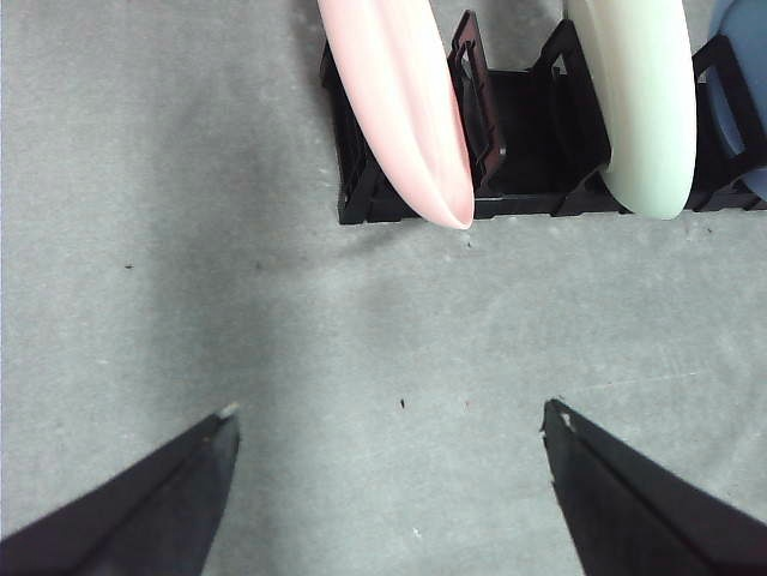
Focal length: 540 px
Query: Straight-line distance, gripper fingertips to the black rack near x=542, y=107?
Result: That's about 35.3 cm.
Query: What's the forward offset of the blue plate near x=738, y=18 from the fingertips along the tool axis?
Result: 31.7 cm from the fingertips.
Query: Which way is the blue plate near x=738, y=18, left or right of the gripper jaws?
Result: Right, as far as I can tell.
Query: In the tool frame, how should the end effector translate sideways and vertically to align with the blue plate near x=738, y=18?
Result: The gripper should go 24.1 cm right and 11.5 cm up.
